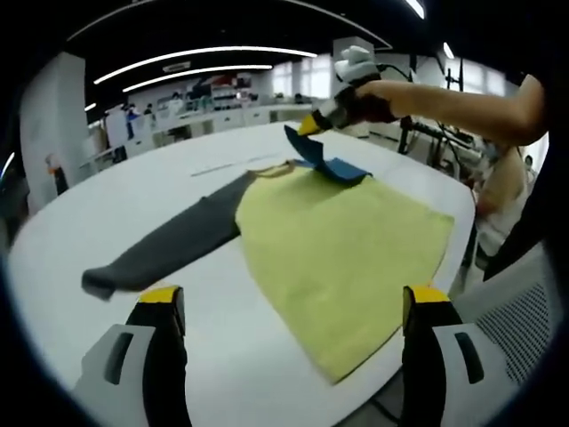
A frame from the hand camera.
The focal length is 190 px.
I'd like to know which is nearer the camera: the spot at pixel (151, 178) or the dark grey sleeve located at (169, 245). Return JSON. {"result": "dark grey sleeve located at (169, 245)"}
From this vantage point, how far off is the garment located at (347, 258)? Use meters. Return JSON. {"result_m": 0.234}
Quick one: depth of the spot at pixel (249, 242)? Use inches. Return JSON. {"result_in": 10.1}
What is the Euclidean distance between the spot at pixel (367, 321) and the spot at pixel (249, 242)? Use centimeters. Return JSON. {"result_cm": 18.4}
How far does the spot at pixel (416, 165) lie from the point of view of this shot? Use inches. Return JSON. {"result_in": 22.1}
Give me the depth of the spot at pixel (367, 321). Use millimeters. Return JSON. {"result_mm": 160}
